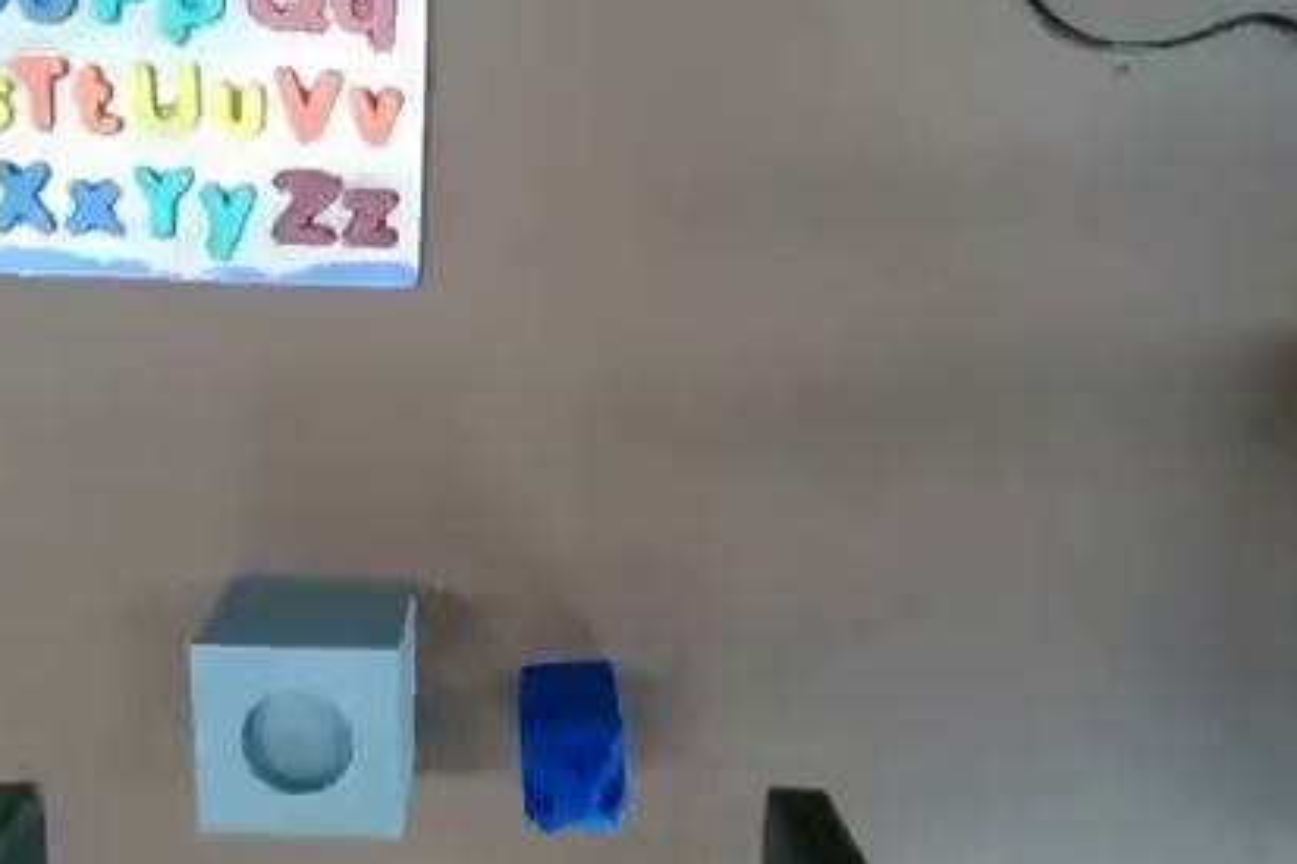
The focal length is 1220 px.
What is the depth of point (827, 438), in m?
0.566
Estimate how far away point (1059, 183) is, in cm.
53.7
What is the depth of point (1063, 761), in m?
0.597
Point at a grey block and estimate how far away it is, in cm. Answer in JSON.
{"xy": [299, 711], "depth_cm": 53.4}
